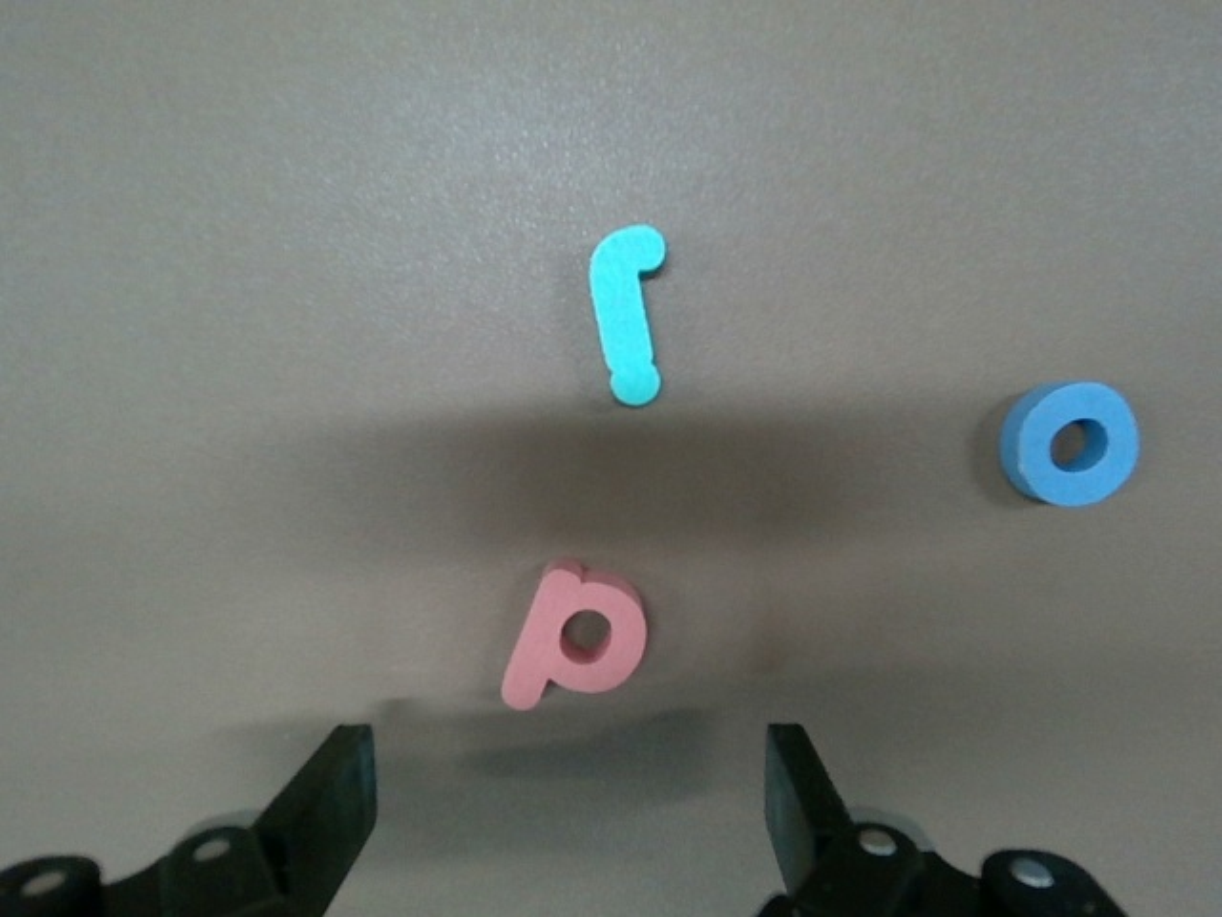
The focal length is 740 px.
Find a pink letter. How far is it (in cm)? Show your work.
Position in the image: (545, 658)
Edge pixels: (523, 625), (634, 668)
Apparent span = sqrt((634 - 523)**2 + (668 - 625)**2) = 119 px
Real span ~ 2.5 cm
Depth = focal length * real span / apparent span = 740 * 2.5 / 119 = 15.5 cm
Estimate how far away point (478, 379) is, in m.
0.15
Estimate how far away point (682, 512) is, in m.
0.16
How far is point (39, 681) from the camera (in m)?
0.16
